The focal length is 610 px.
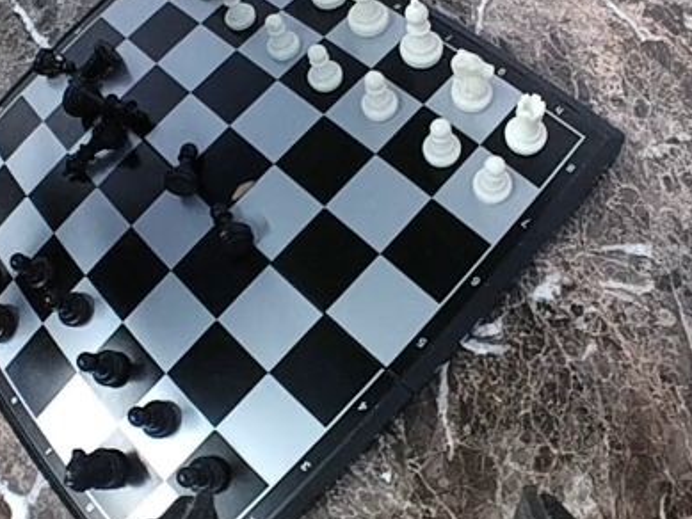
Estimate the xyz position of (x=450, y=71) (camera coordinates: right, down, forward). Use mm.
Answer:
(47, -84, 263)

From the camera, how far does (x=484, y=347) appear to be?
242 millimetres

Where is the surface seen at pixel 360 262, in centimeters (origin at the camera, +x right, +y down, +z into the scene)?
(0.6, 0.1, 24.4)

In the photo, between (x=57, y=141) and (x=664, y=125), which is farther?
(x=57, y=141)

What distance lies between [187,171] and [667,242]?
0.212 metres

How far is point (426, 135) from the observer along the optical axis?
0.255 meters

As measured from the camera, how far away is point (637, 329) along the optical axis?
232 mm

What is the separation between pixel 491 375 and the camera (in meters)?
0.238

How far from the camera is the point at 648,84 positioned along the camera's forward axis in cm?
26.3

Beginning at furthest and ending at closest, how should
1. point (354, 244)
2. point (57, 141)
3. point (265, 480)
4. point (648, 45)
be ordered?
point (57, 141) > point (648, 45) > point (354, 244) > point (265, 480)

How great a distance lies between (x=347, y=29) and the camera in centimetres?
28.0

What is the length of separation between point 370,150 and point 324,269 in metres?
0.055

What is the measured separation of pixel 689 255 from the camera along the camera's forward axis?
0.236 m

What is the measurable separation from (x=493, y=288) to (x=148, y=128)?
0.178 m

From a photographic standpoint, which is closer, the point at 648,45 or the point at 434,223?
the point at 434,223

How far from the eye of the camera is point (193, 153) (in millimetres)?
266

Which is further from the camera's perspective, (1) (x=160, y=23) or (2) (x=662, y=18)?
(1) (x=160, y=23)

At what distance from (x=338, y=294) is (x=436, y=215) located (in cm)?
5.0

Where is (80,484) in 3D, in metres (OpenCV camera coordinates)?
(-0.101, 0.087, 0.209)

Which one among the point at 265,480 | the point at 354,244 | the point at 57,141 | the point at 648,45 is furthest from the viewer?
the point at 57,141

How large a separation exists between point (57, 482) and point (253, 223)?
0.145m

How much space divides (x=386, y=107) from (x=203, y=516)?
0.648ft

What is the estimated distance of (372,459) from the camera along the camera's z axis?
9.30 inches
